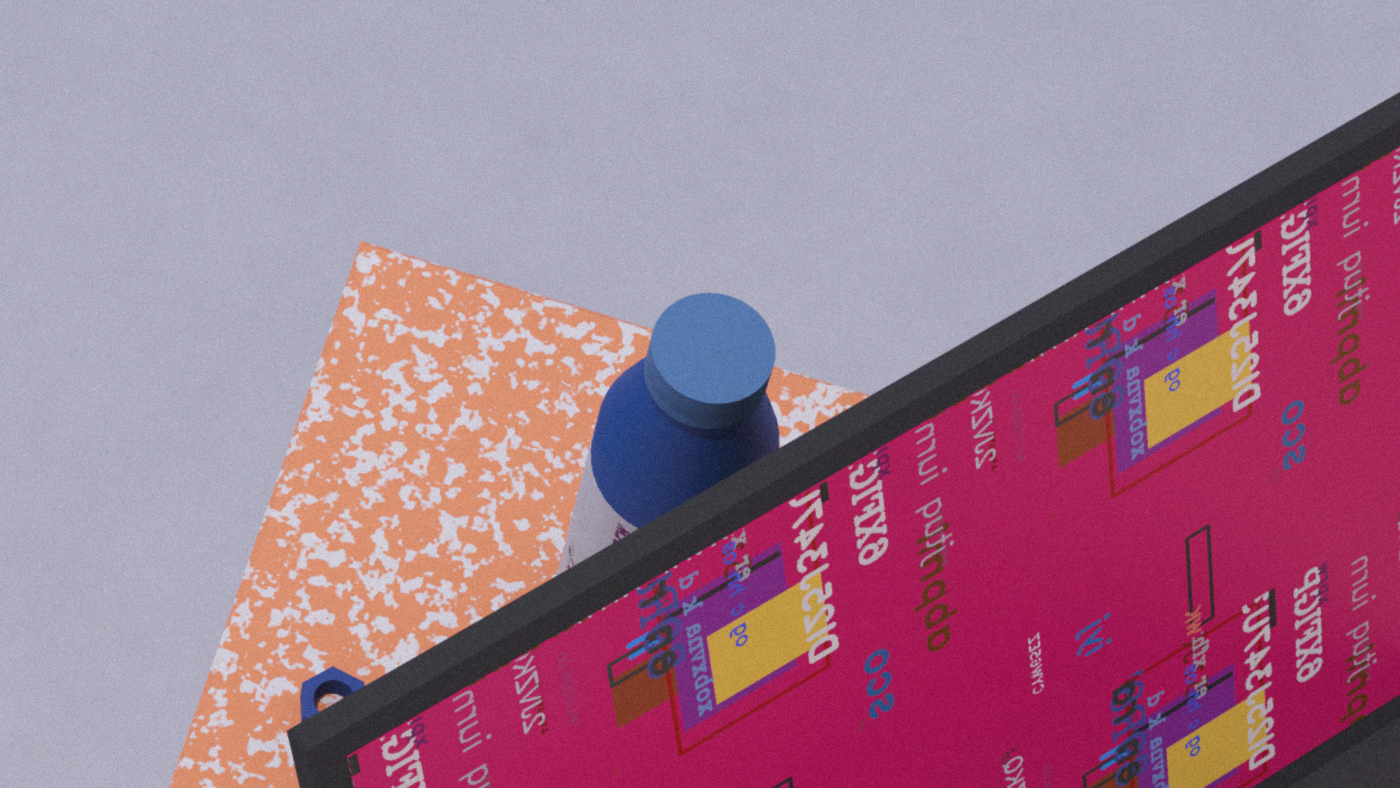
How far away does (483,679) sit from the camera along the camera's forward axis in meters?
1.13

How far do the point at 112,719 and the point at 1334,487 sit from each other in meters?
1.15

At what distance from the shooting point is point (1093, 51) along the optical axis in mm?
2591

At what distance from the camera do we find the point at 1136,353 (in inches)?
47.60

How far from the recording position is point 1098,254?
2536 mm

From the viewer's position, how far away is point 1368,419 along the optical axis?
127.9 cm

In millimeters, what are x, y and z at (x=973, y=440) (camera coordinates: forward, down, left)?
(1190, 11, -63)

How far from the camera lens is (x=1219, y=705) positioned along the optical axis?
1.31 metres

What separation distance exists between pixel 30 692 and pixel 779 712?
1196 millimetres

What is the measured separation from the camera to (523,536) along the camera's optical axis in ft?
4.47

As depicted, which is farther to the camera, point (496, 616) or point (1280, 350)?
point (1280, 350)

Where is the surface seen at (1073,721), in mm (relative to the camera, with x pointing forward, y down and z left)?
(1272, 80, -92)

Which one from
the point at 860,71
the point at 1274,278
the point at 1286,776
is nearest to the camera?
the point at 1274,278

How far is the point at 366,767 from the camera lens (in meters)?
1.12

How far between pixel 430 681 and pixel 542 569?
9.41 inches

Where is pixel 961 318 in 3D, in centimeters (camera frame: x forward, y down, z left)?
(250.9, -3.7, -12.7)

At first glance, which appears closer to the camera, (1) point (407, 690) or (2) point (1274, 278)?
(1) point (407, 690)

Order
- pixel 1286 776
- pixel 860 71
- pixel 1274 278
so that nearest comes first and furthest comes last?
pixel 1274 278
pixel 1286 776
pixel 860 71

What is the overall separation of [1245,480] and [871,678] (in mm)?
114

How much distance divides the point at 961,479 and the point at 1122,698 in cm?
11.0

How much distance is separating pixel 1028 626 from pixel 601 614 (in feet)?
0.46

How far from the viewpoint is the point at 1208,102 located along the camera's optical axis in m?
2.59
